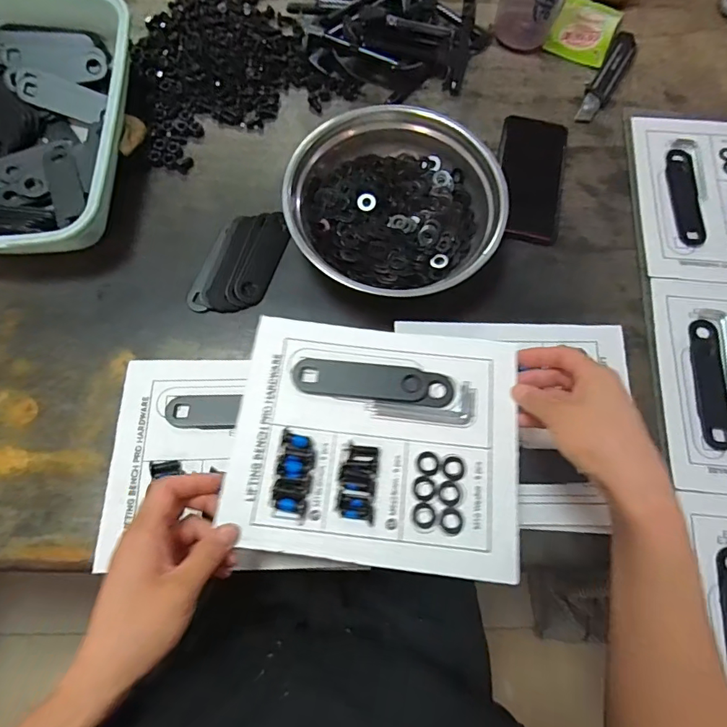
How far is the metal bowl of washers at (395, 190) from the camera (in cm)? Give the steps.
Opposite edges: (281, 201), (509, 201)
Real size across the view ≈ 23.9 cm
Size in pixels = 509 - 281 = 228 px
Focal length ≈ 470 px
Depth = focal length · real size / size in pixels = 470 · 23.9 / 228 = 49.3 cm
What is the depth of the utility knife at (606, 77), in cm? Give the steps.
Opposite edges: (632, 33), (581, 123)
Real size across the view ≈ 13.2 cm
Size in pixels = √((632 - 581)² + (123 - 33)²) = 103 px
Depth = focal length · real size / size in pixels = 470 · 13.2 / 103 = 60.2 cm
